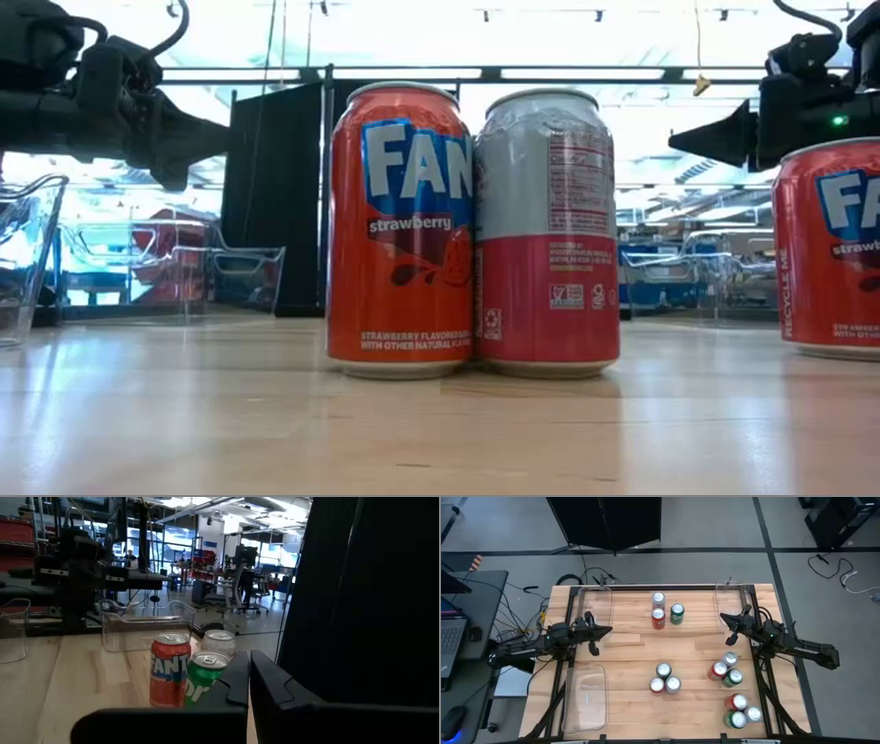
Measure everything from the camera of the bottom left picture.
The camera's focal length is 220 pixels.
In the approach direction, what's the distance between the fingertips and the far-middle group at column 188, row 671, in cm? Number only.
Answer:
15.8
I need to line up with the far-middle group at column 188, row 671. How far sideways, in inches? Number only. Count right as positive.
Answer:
-2.1
